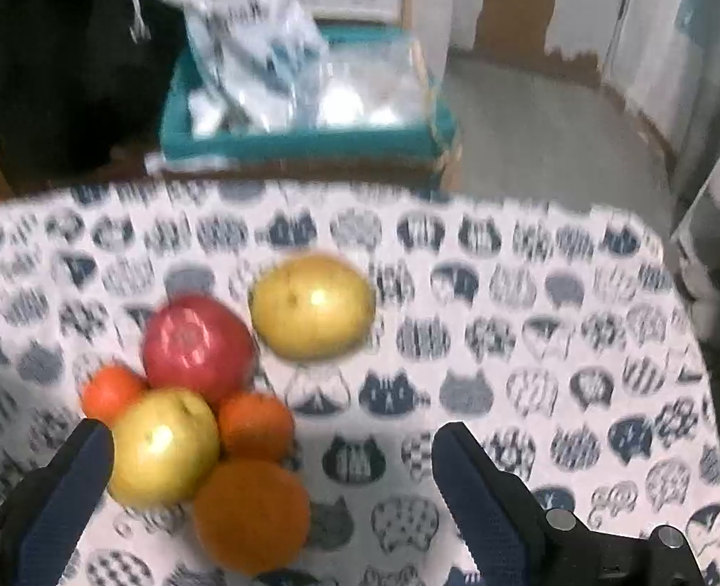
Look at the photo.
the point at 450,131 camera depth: 19.5 inches
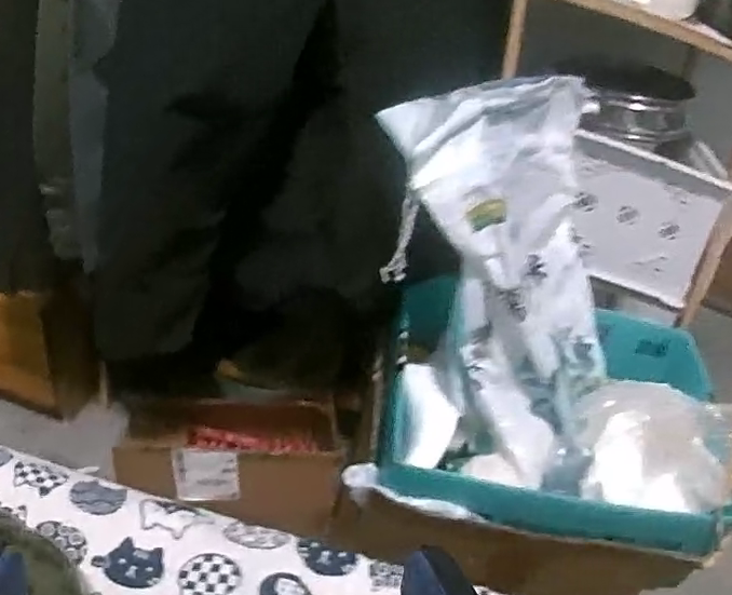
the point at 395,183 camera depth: 23.0 inches
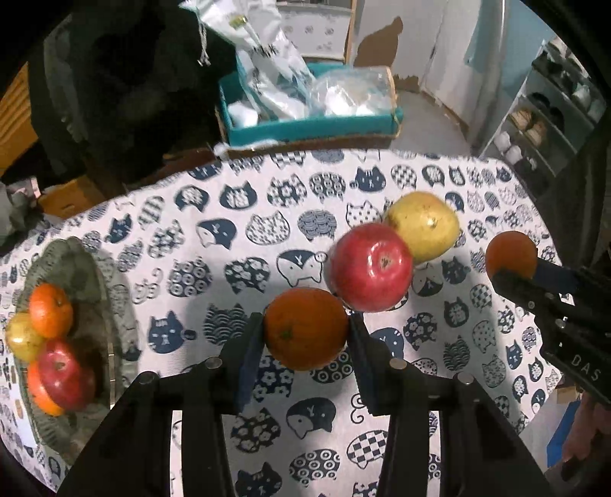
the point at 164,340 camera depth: 6.2 inches
